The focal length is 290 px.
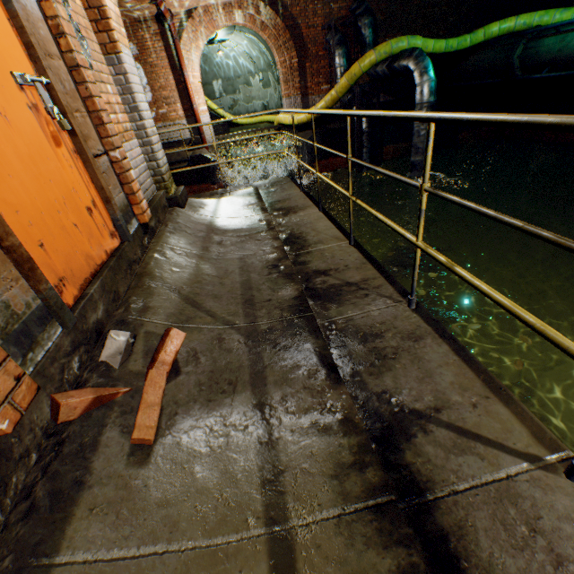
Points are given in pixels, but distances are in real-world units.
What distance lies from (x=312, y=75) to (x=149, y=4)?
5.94 meters

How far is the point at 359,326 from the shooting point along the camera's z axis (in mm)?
2170

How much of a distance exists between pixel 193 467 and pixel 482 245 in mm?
14262

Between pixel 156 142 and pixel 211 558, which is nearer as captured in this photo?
pixel 211 558

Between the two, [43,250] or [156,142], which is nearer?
[43,250]

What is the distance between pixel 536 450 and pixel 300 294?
5.49 feet

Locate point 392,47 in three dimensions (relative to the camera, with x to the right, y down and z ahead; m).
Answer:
(3.19, -7.24, 8.69)

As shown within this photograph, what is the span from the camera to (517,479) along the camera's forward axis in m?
1.24

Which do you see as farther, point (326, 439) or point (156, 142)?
point (156, 142)

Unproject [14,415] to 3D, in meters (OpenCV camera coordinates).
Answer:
(-0.98, 0.46, 1.03)

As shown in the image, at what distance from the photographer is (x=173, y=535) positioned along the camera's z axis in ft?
3.46

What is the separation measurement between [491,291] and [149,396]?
1.73 meters

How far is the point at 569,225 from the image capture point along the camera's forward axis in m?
10.1

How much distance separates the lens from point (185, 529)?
1077 millimetres

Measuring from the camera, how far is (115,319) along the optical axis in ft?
6.23

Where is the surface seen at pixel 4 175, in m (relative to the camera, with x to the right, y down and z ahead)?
(-1.34, -0.53, 1.36)

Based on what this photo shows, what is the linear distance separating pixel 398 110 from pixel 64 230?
14233mm

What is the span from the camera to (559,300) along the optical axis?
9.02 metres

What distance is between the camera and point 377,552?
1.03 meters

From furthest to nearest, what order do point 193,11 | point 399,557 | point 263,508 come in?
point 193,11 > point 263,508 > point 399,557

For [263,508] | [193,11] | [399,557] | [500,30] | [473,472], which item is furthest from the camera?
[193,11]

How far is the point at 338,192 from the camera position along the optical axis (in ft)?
39.1

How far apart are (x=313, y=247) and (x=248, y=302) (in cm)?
133
